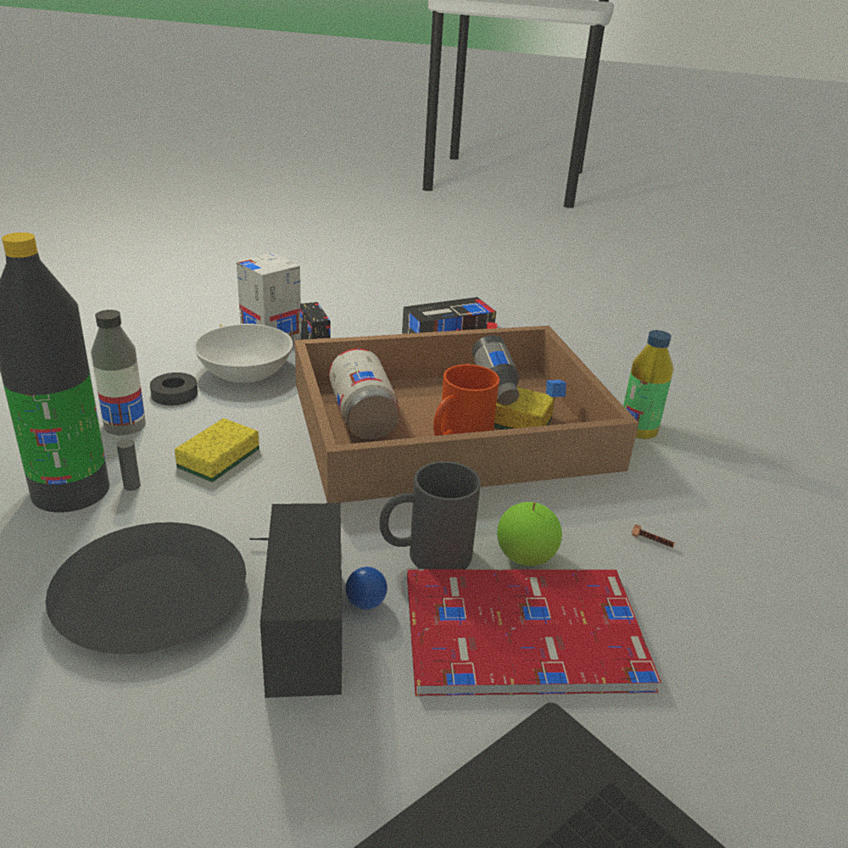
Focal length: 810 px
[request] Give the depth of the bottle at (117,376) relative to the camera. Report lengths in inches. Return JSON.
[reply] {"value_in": 40.6}
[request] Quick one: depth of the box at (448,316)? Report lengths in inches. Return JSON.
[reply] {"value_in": 53.0}
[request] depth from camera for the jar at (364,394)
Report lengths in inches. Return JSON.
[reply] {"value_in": 41.5}
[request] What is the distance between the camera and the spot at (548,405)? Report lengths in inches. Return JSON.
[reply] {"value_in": 44.5}
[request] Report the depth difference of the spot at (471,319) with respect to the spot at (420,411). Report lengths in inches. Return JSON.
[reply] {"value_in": 7.6}
